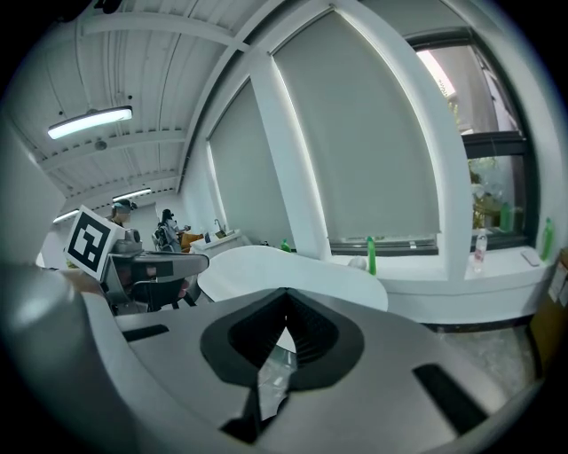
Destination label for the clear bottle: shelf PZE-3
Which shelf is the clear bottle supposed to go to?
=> The clear bottle should go to shelf PZE-3.
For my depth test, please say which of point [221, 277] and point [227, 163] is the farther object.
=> Point [227, 163] is deeper.
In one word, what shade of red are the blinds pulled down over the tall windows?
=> Grey
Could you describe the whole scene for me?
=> This is a wide fisheye view of a bright white room with a ribbed ceiling, strip lights and tall windows, most of them covered by grey blinds. A gripper fills the foreground, with a pale rounded table beyond it and green bottles along the windowsill. On the left there is a black-and-white square marker, with people further back in the room.
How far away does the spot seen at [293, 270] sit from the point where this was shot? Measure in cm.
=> Depth: 104.0 cm.
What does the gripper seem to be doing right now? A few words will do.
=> Holding a clear, shiny item
